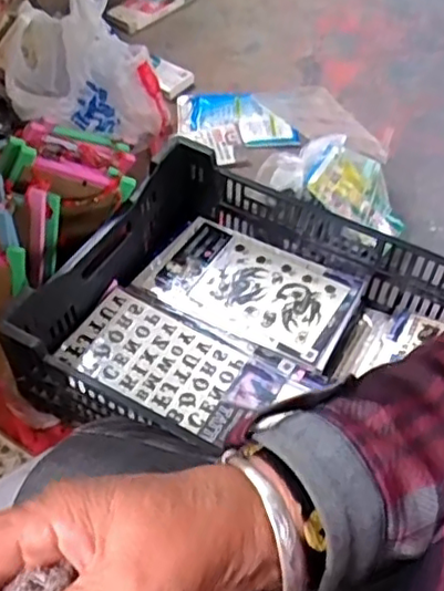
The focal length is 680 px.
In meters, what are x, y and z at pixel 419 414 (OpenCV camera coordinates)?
(0.084, 0.051, 0.290)

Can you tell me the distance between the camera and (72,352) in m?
0.910

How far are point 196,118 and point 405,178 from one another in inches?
16.64

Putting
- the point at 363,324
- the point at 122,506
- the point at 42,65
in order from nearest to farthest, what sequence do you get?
the point at 122,506 < the point at 363,324 < the point at 42,65

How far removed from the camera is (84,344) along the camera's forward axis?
0.911m

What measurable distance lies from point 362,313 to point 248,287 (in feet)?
0.590

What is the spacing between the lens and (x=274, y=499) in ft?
0.857

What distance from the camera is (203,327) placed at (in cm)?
94.7

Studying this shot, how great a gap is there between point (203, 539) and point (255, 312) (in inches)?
28.44

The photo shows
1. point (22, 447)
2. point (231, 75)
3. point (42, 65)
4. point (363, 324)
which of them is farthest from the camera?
point (231, 75)

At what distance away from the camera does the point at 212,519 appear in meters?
0.241

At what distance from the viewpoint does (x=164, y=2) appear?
1.643 metres

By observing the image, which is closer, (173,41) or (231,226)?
(231,226)

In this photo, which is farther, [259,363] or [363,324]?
[363,324]

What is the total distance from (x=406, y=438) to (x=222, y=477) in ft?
0.272

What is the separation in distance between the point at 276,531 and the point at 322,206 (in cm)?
83.3

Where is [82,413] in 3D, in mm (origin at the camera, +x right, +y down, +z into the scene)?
(-176, 149, 850)

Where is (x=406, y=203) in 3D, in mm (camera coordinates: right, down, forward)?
(316, -158, 1171)

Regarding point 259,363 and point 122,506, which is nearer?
point 122,506

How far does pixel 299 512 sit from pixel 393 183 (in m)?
0.999

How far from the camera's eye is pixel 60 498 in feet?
0.798

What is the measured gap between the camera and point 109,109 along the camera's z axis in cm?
122.4

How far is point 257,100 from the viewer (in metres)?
1.339
